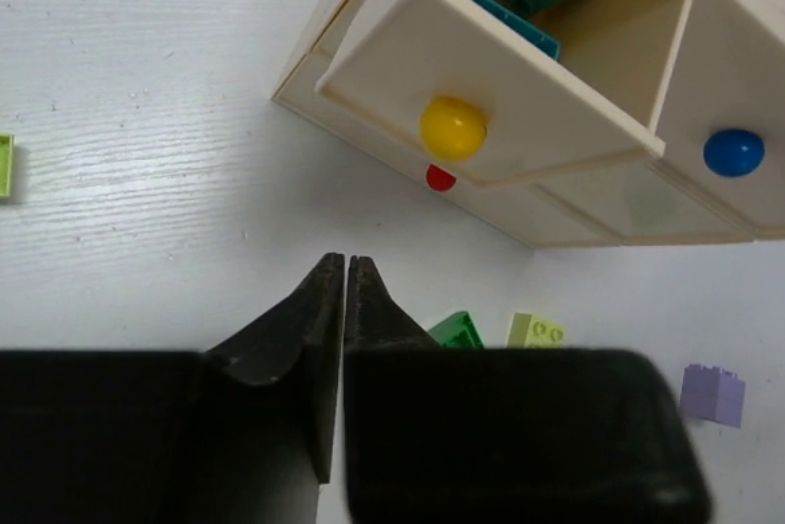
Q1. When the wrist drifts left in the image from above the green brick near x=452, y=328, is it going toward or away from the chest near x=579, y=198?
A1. away from

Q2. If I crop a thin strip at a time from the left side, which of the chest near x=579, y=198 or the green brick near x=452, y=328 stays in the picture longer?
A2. the chest

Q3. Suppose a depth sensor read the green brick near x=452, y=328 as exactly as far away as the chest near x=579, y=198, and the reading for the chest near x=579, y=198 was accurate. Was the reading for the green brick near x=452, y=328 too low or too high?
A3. too high

